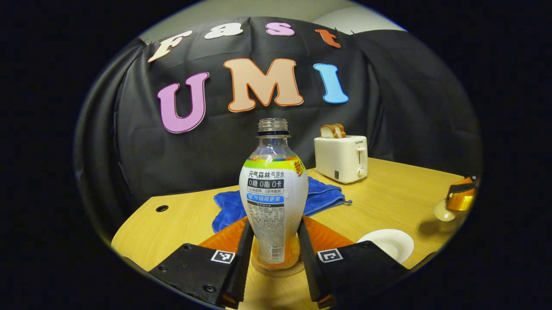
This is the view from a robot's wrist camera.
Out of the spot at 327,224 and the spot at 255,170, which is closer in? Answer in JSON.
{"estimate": "spot at 255,170"}
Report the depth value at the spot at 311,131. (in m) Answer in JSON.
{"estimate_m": 0.613}
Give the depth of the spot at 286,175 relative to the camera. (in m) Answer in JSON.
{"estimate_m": 0.088}
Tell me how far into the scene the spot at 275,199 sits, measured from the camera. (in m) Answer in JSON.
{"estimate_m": 0.087}
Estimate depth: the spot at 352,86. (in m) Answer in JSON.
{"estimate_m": 0.623}
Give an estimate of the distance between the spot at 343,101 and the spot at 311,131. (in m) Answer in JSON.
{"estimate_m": 0.295}
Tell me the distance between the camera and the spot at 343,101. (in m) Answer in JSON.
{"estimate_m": 0.627}
